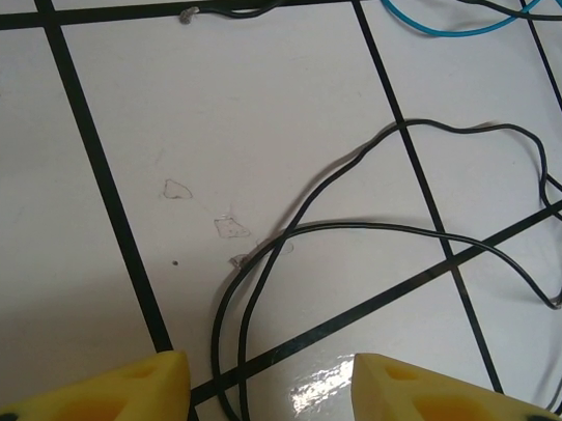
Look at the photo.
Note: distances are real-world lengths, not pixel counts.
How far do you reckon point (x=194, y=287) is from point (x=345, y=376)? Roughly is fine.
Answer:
5 cm.
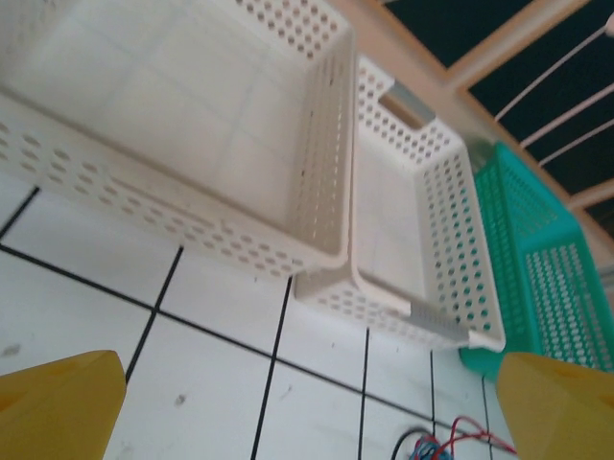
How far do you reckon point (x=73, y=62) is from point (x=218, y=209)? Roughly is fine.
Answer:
19 cm.
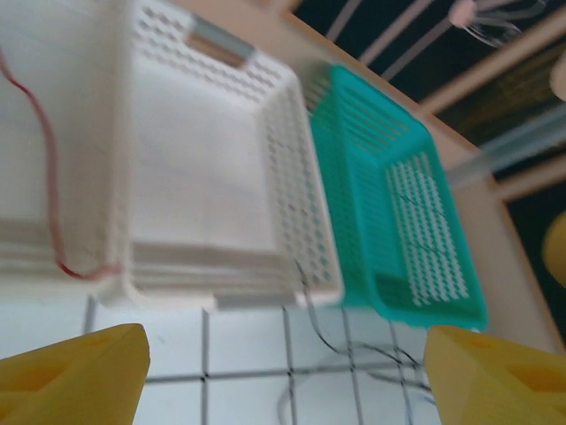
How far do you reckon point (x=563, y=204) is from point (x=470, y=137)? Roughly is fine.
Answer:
22 cm.
